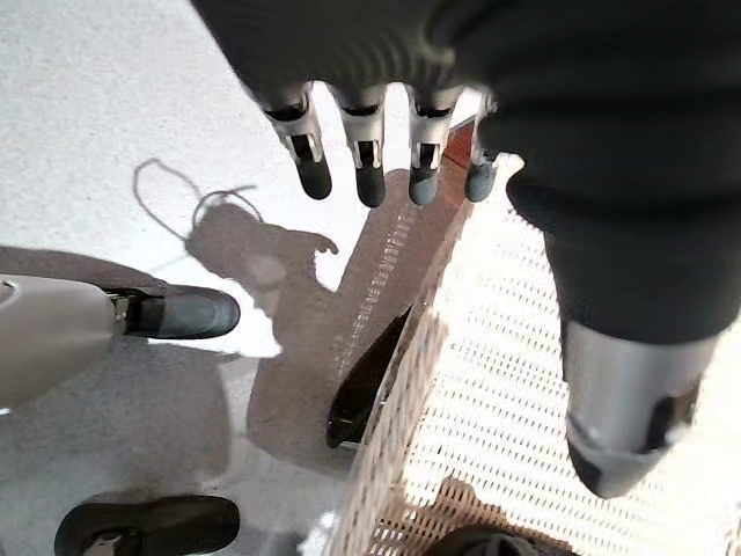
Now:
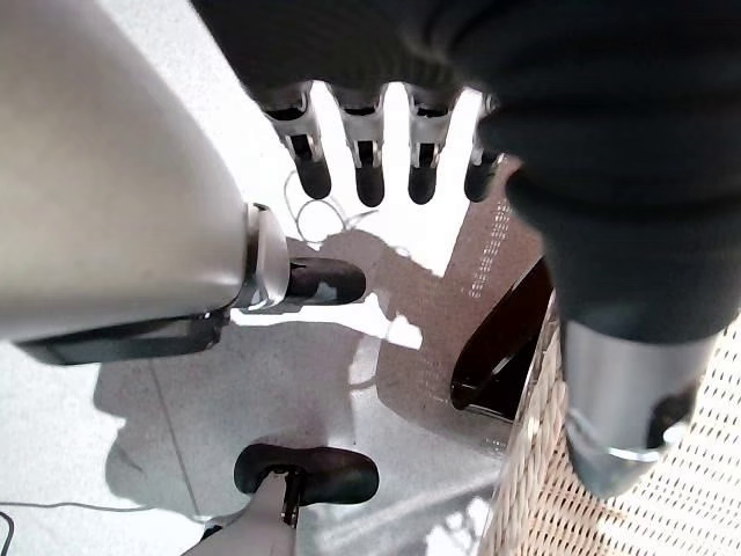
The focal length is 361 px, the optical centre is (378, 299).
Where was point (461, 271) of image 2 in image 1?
[345, 302]
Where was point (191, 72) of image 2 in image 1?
[31, 48]
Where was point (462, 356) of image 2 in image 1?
[340, 389]
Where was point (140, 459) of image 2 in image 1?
out of view
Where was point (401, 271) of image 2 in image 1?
[281, 300]
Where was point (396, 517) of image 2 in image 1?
out of view
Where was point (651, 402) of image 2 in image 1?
on the gripper
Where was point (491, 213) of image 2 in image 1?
[378, 246]
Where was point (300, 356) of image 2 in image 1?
[153, 392]
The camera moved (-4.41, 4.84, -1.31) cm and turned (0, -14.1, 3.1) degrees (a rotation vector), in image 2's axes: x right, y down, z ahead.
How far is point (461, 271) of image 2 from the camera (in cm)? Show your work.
Match in image 1: (345, 302)
Lens distortion: small
Without the rotation = (345, 302) rotated by (0, 14.1, -3.1) degrees = (435, 301)
Shift in y = 301 − 271 = 30 px
Pixels from centre = 301 − 299 = 2 px
Depth = (focal length × move down − pixels from centre × move ahead) / shift = (361 × 4.84 − 2 × (-1.31)) / 30 = (1747.24 − (-2.62)) / 30 = 1749.86 / 30 = 58.3 cm
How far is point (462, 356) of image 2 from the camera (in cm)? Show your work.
Match in image 1: (340, 389)
Lens distortion: small
Without the rotation = (340, 389) rotated by (0, 14.1, -3.1) degrees = (434, 389)
Shift in y = 389 − 356 = 33 px
Pixels from centre = 389 − 299 = 90 px
Depth = (focal length × move down − pixels from centre × move ahead) / shift = (361 × 4.84 − 90 × (-1.31)) / 33 = (1747.24 − (-117.9)) / 33 = 1865.14 / 33 = 56.5 cm
